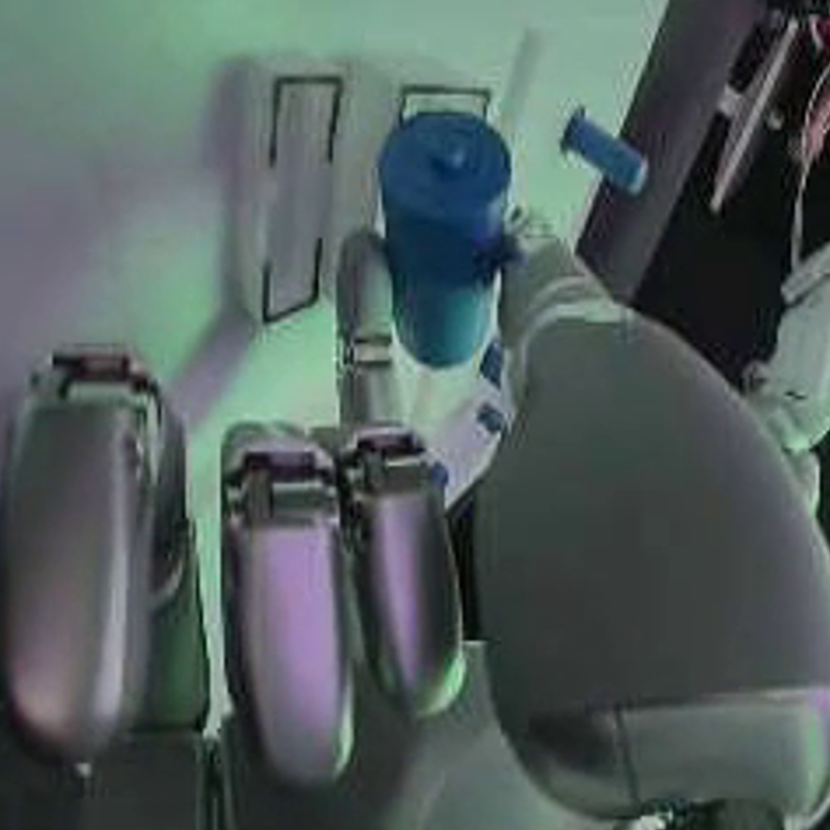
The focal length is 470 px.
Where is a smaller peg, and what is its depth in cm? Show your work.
Location: (604, 159)
Endpoints: (565, 124), (644, 183)
Apparent size = sqrt((644 - 565)^2 + (183 - 124)^2) = 99 px
Actual size: about 4.4 cm
Distance = focal length * actual size / apparent size = 470 * 4.4 / 99 = 20.9 cm
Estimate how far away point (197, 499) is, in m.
0.146
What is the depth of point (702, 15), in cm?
32.5
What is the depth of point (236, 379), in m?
0.138
